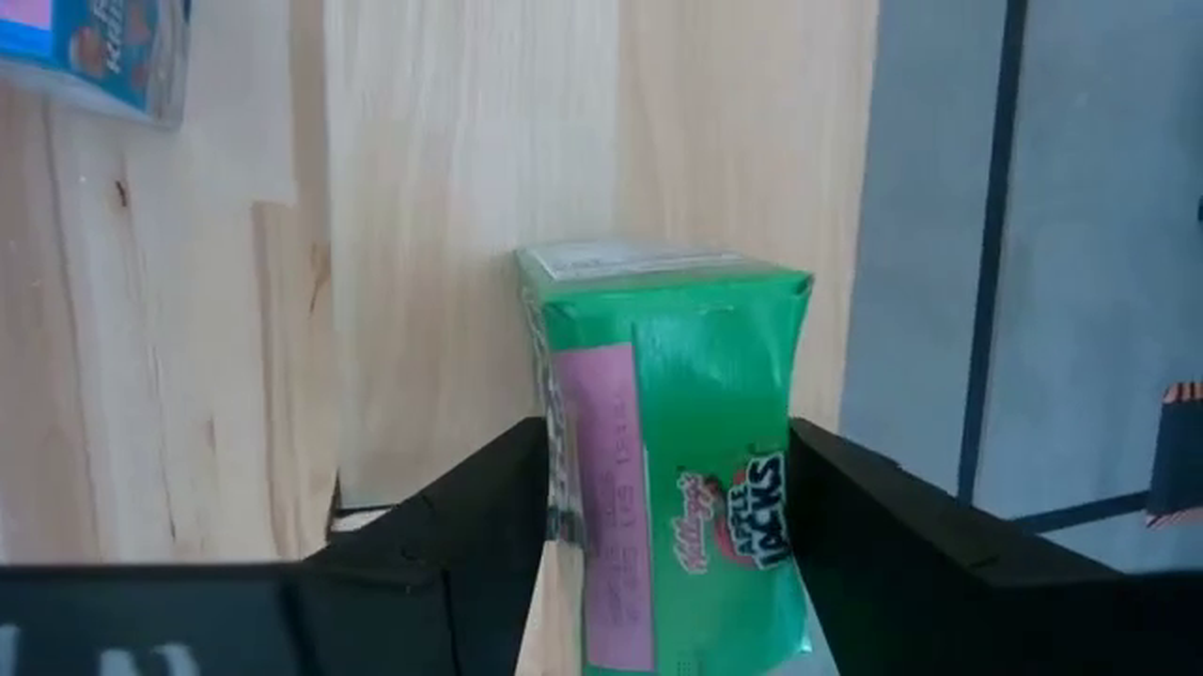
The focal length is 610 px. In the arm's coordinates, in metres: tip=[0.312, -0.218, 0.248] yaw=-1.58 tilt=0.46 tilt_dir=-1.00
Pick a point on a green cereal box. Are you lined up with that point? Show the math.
Green cereal box: pixel (666, 322)
Spot straight below the gripper: (668, 444)
Gap right in the picture ≈ -0.010 m
Gap up in the picture ≈ 0.024 m
Picture right, in the arm's axes = (cos(yaw), sin(yaw)) = (cos(-1.58), sin(-1.58)) = (-0.009, -1.000)
Picture up, in the arm's axes = (-sin(yaw), cos(yaw)) = (1.000, -0.009)
Move = gap right × picture right + gap up × picture up = -0.010 × (-0.009, -1.000) + 0.024 × (1.000, -0.009) = (0.024, 0.010) m
Target = tip + move = (0.312, -0.218) + (0.024, 0.010) = (0.336, -0.208) m
Length of the move = √(0.024² + 0.010²) = 0.026 m
Lined up (within 0.02 m)? 0.026 ≥ 0.02, so no
